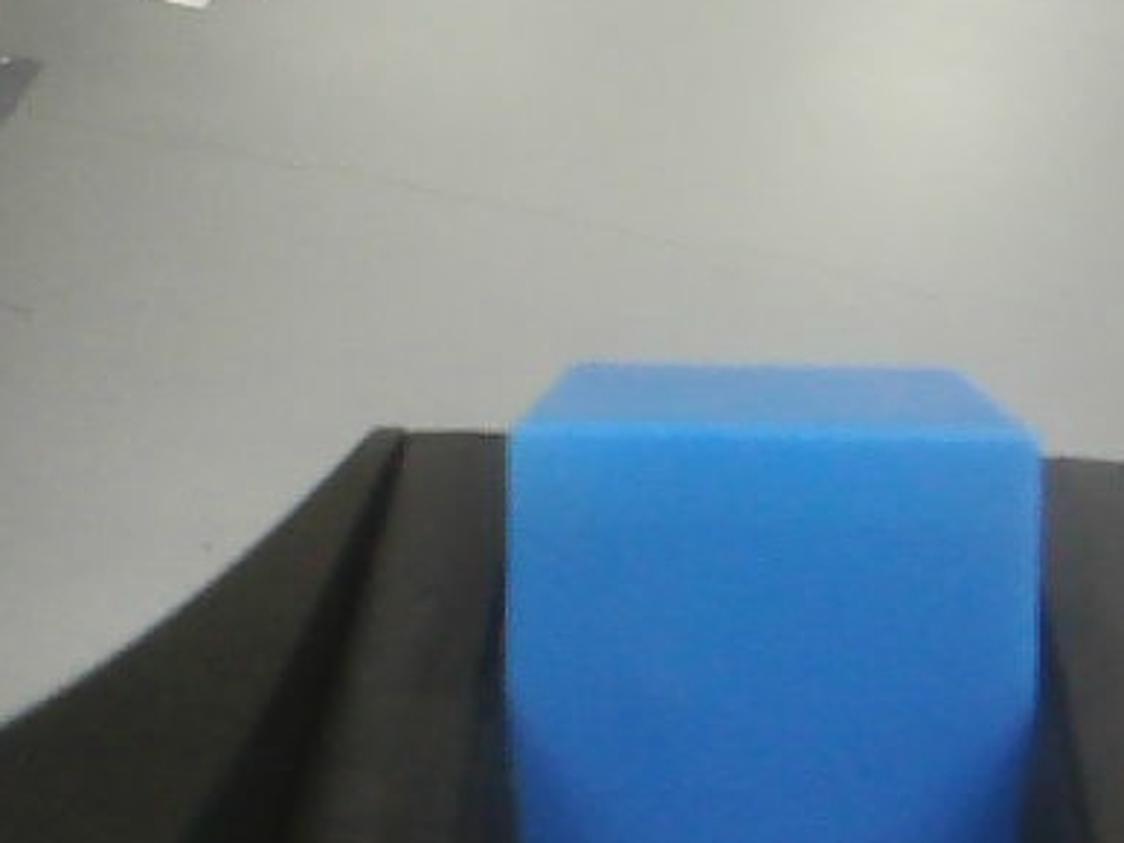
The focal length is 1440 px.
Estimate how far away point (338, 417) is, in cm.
130.1
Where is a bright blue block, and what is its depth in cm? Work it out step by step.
Position in the image: (774, 568)
Endpoints: (511, 657), (1036, 662)
Apparent span = √((1036 − 511)² + (662 − 657)²) = 525 px
Physical span ≈ 4.0 cm
Depth = focal length × physical span / apparent span = 1440 × 4.0 / 525 = 11.0 cm
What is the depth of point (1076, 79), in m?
1.83
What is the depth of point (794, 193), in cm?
160.0
